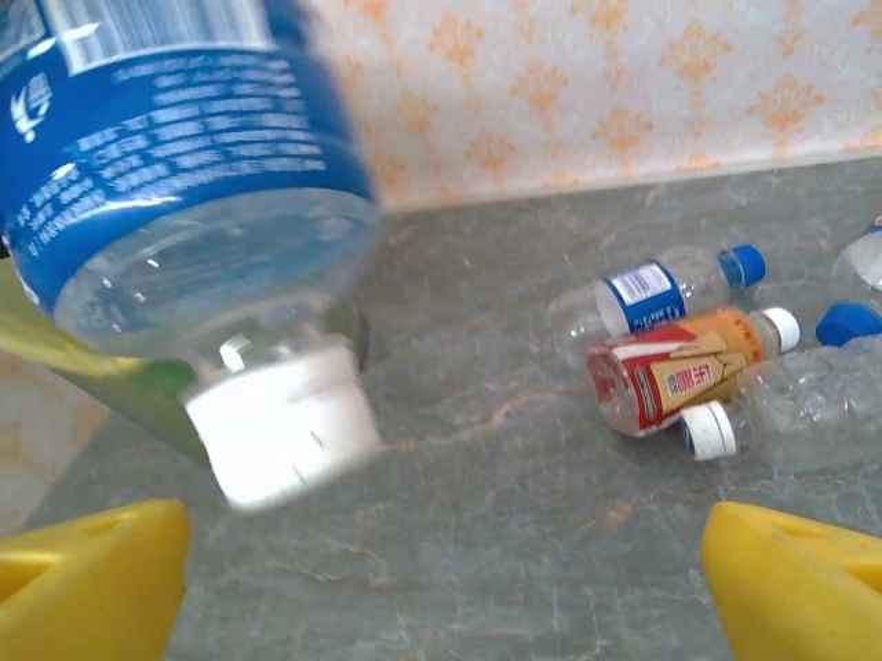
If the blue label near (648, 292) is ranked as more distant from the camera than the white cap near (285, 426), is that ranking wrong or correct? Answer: Correct.
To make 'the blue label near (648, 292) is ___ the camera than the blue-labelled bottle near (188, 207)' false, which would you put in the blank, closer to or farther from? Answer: Closer to.
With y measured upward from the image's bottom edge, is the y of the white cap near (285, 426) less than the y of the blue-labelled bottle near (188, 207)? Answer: Yes.
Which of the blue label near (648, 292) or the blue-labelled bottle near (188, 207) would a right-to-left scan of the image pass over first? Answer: The blue label.
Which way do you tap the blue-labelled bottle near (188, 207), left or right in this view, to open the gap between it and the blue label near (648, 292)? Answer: Left.
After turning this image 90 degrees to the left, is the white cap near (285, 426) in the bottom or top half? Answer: Bottom.
